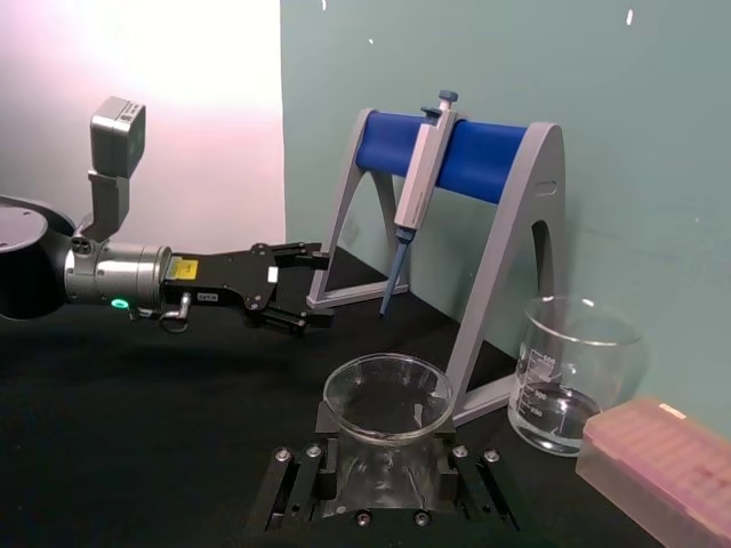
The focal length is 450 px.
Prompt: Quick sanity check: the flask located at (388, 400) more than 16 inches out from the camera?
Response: No.

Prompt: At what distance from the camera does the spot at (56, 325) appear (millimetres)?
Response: 560 millimetres.

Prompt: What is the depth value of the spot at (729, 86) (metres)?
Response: 0.325 metres.

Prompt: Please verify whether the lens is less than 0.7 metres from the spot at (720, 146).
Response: Yes.

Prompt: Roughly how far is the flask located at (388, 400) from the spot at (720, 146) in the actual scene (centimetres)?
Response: 33.5 centimetres.

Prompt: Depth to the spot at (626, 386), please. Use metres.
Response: 0.424 metres.

